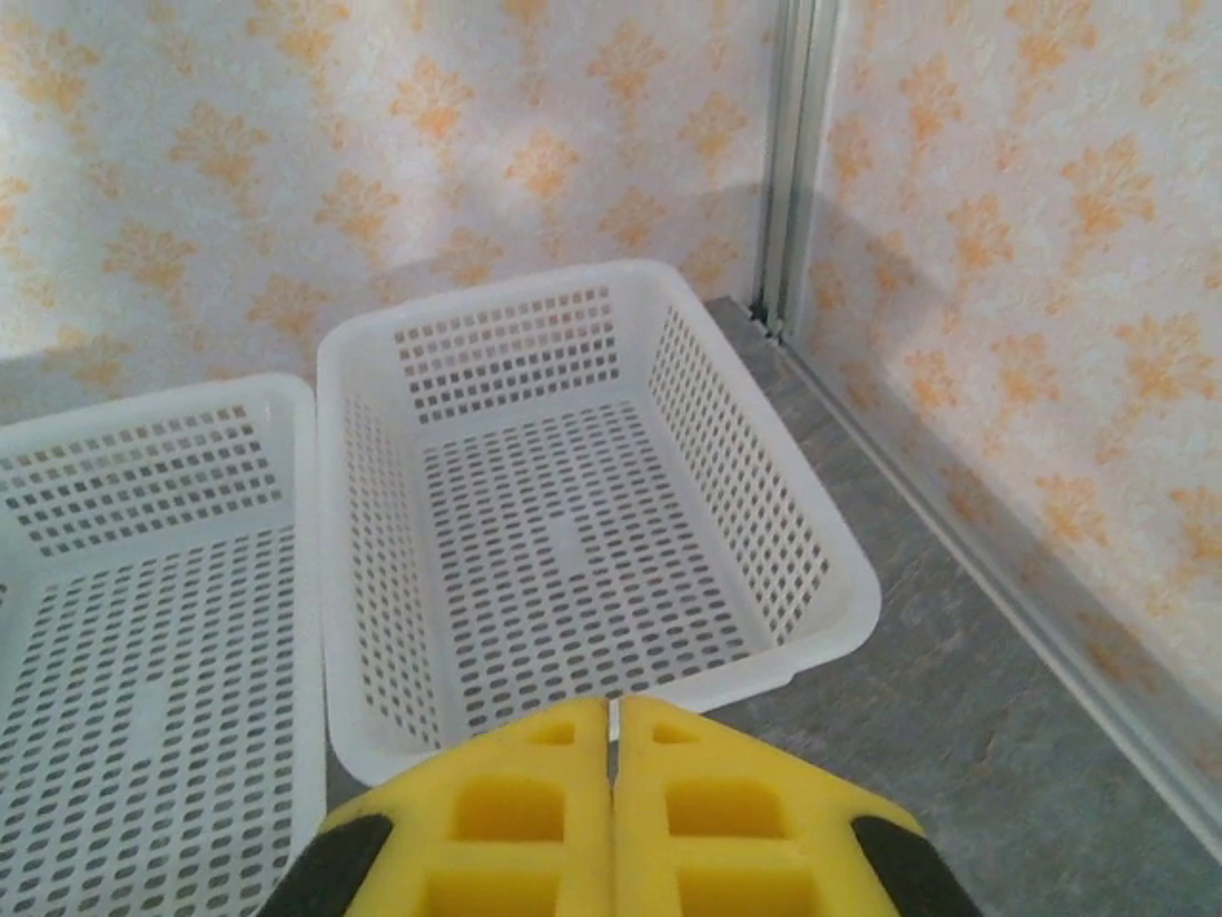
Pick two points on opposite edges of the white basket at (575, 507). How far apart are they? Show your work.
True span: about 26.5 cm
Edge pixels: (321, 558), (798, 452)
Span in the image = sqrt((798 - 321)^2 + (558 - 452)^2) = 489 px
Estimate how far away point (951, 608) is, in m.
0.470
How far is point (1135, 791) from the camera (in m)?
0.390
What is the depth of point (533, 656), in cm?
45.3
